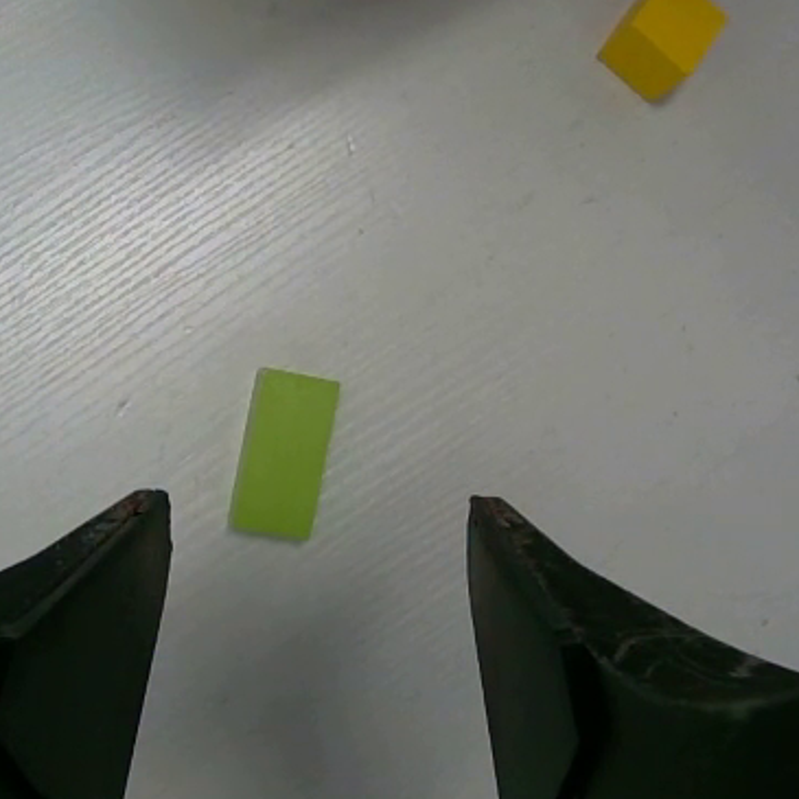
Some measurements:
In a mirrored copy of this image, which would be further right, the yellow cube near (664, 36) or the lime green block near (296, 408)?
the lime green block
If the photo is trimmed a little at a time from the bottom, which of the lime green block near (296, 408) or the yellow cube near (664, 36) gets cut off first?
the lime green block
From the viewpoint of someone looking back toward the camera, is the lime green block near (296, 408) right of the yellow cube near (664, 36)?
yes
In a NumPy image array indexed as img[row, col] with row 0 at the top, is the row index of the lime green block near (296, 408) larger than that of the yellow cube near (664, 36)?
yes
